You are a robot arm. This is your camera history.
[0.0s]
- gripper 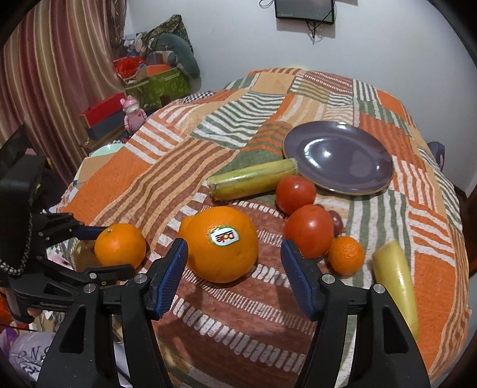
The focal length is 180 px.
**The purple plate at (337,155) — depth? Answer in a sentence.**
Relative to the camera, the purple plate at (337,155) sits at a depth of 26.8cm.

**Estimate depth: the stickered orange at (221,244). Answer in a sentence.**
The stickered orange at (221,244) lies at roughly 13.0cm from the camera.

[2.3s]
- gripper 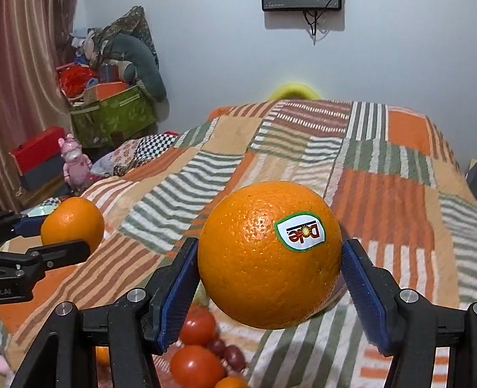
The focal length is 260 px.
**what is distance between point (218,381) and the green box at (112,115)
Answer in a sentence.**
Point (218,381) and the green box at (112,115) sit about 154.5cm from each other.

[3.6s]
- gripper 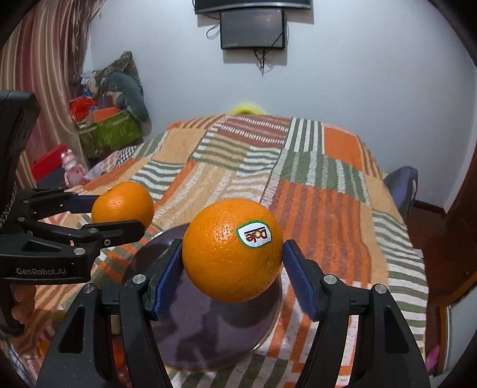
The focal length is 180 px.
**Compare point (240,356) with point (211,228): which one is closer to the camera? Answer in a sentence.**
The nearer to the camera, of point (240,356) and point (211,228), is point (211,228).

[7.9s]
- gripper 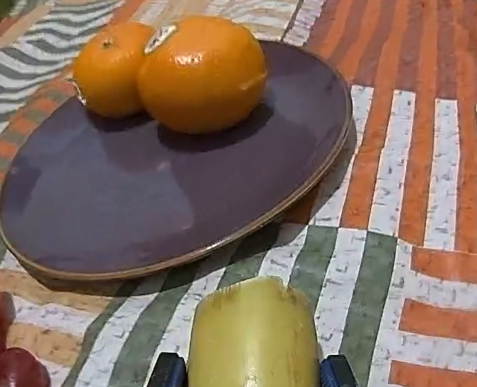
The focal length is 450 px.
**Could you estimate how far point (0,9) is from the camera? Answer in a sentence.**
Relative to the camera, point (0,9) sits at a depth of 142.9cm.

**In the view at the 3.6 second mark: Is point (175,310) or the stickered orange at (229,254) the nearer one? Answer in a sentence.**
Depth-wise, of point (175,310) and the stickered orange at (229,254), the nearer is the stickered orange at (229,254).

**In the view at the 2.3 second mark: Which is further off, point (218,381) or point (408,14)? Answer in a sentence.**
Comparing point (408,14) and point (218,381), the more distant object is point (408,14).

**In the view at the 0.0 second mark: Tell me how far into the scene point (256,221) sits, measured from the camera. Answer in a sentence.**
The distance between the lens and point (256,221) is 19.8cm.

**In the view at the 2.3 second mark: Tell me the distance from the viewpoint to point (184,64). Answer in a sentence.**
The scene depth at point (184,64) is 148.0cm.

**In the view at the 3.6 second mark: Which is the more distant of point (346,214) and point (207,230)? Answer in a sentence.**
Of the two, point (346,214) and point (207,230), the farther is point (346,214).

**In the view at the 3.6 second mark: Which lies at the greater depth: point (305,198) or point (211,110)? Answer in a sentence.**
Depth comparison of point (305,198) and point (211,110): the farther is point (211,110).

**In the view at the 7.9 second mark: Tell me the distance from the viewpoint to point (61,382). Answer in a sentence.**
From where the picture was taken, point (61,382) is about 14.5cm away.

